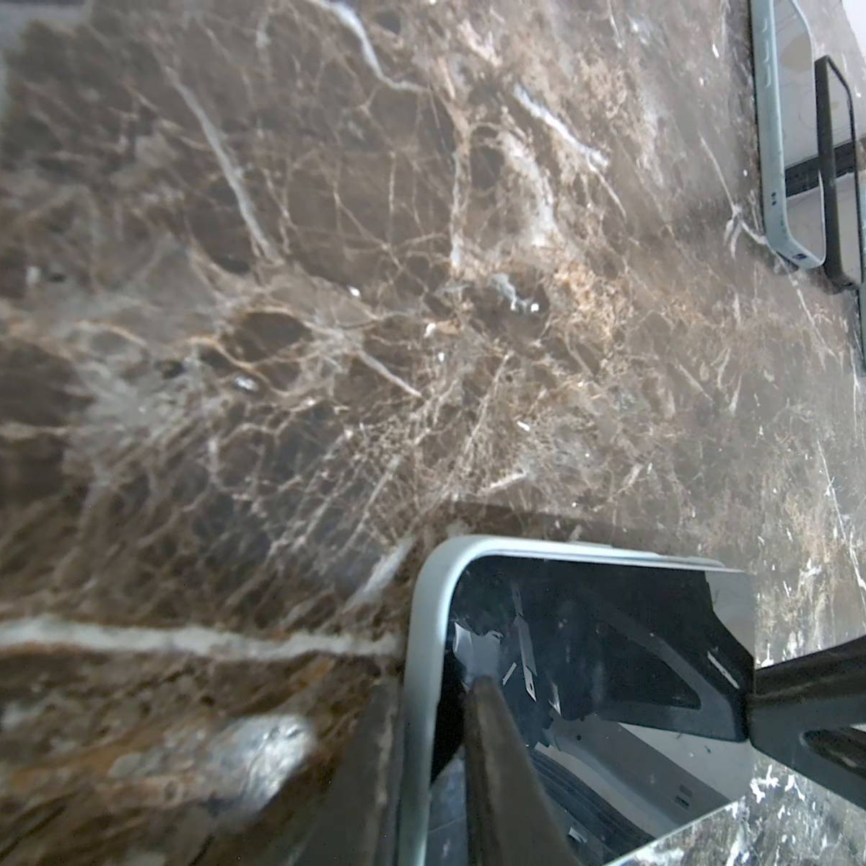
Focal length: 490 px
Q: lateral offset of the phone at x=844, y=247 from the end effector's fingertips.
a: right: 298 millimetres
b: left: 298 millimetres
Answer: a
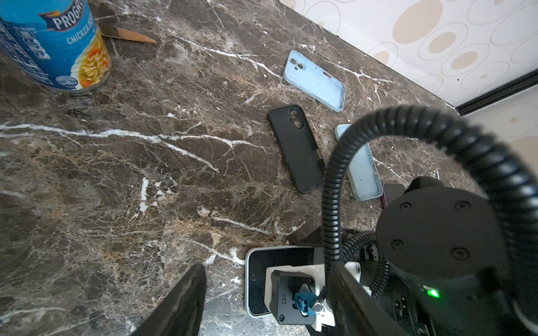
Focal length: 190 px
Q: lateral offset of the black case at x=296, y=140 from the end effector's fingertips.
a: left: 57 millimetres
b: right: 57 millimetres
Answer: b
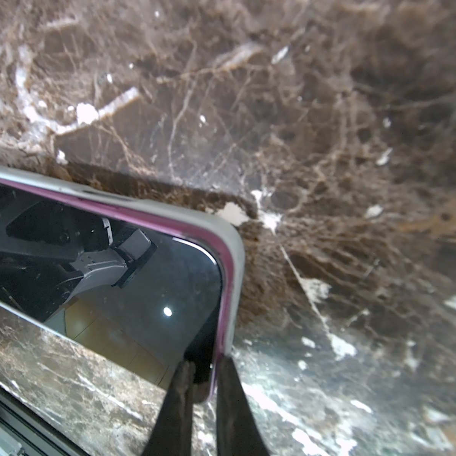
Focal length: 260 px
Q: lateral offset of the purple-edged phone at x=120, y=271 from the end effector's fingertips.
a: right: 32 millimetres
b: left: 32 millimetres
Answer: b
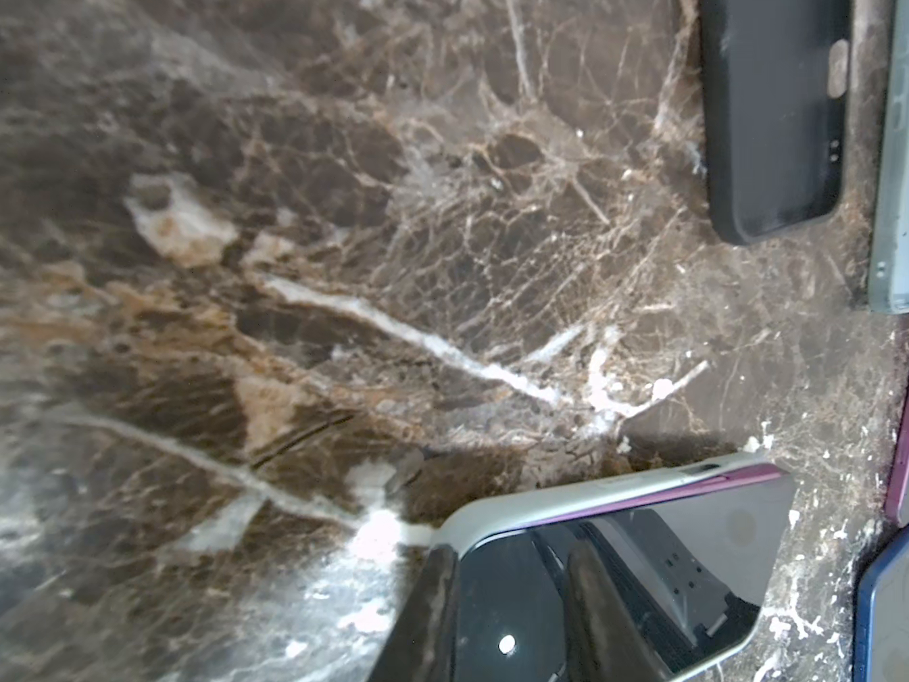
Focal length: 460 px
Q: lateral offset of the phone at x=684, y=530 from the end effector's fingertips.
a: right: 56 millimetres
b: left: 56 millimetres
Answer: a
